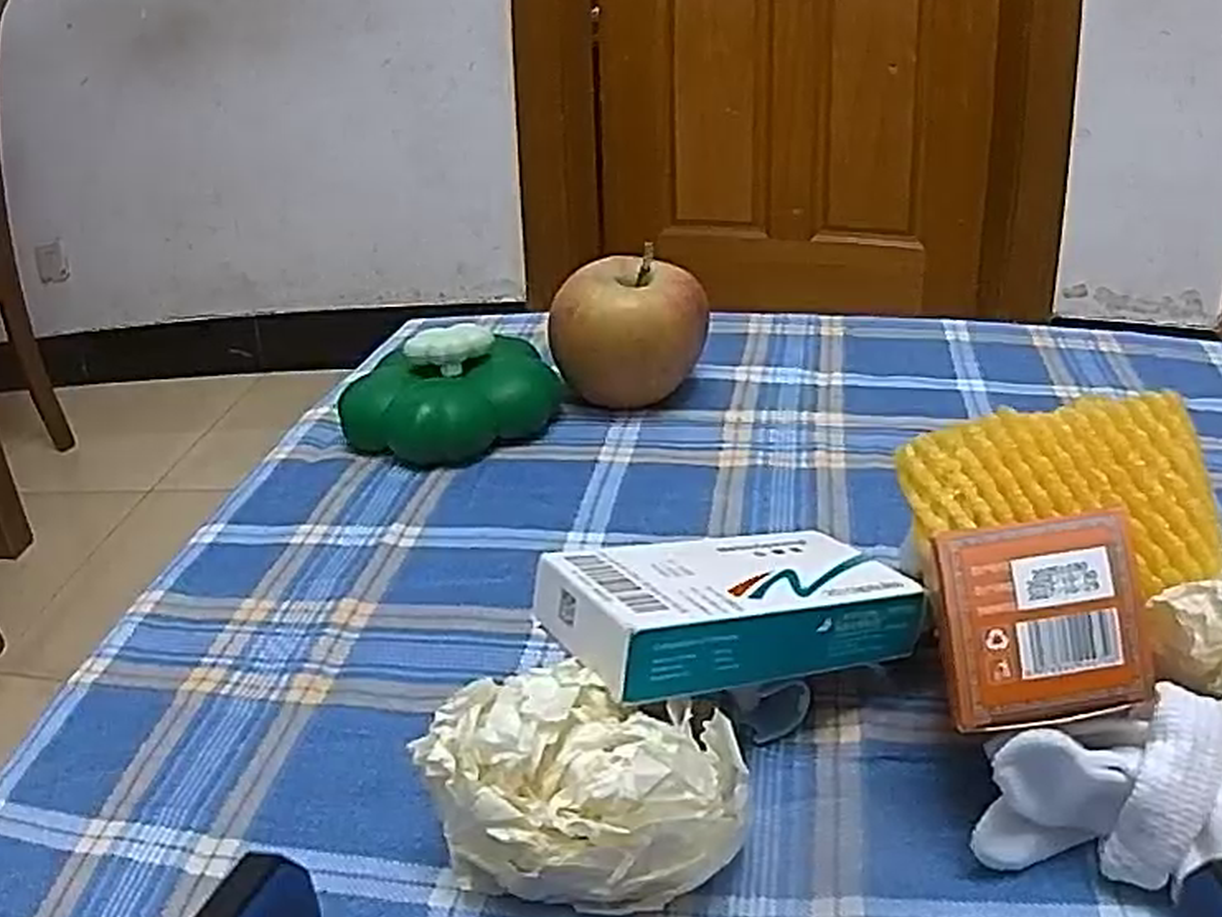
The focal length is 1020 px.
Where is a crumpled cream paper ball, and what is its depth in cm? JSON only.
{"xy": [582, 785], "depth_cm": 19.5}
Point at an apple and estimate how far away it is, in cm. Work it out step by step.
Position in the image: (627, 332)
Edges: (551, 353), (710, 310)
Span in the image = √((710 - 551)² + (353 - 310)²) = 165 px
True span ≈ 7.0 cm
Distance from the camera = focal length × true span / span in the image = 1020 × 7.0 / 165 = 43.3 cm
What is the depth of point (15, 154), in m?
1.617
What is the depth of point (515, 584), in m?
0.322
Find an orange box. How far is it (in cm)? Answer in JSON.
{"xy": [1036, 616], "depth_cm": 20.9}
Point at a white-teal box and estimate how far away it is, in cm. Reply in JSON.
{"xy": [726, 612], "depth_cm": 23.0}
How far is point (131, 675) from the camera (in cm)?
27.4
